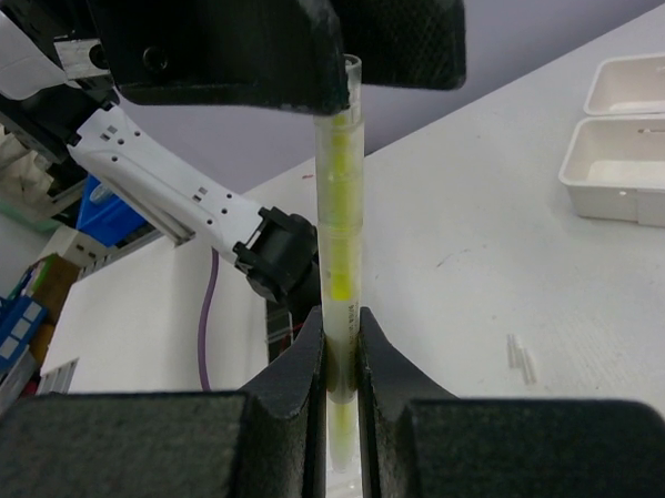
Along the viewing direction, how far away is the white trays seen at x=606, y=197 in mm?
Answer: 411
How far from point x=550, y=112 is point x=481, y=164 in mm?
Answer: 115
Camera distance of the yellow pen seen at x=341, y=203 in mm?
Answer: 92
How much distance separates the camera from point x=76, y=197 in mm?
Answer: 1413
how far away is point x=187, y=280 from the camera in this shot
Report lengths in mm.
Answer: 733
Compute the norm of the vector from the white trays seen at x=606, y=197 to point x=76, y=197. Report lengths in mm.
Answer: 1480
How far is point x=481, y=164 from me, looking through this camera in mm?
Answer: 575
What is the distance between the camera and point x=506, y=33 in mm?
Answer: 636
